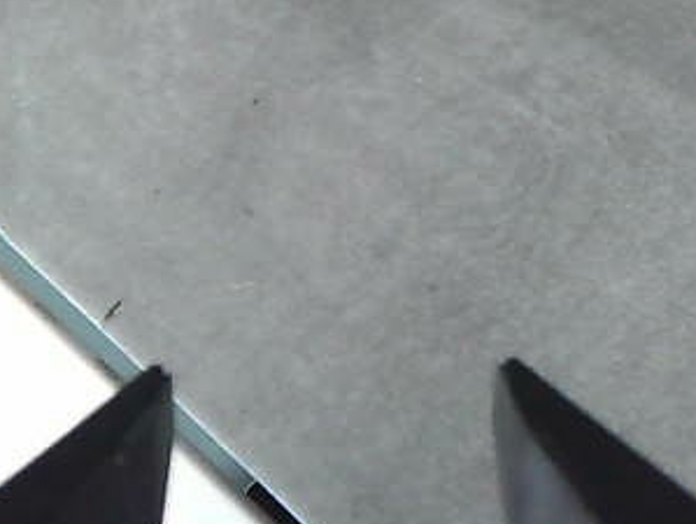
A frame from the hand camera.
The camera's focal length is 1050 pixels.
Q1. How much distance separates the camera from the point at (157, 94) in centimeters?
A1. ~40.3 centimetres

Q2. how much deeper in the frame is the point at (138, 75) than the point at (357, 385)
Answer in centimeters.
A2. ~7.5 centimetres

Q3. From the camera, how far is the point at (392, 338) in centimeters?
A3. ~33.5 centimetres

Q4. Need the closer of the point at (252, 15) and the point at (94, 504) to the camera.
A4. the point at (94, 504)

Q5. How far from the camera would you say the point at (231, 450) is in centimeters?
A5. ~34.3 centimetres

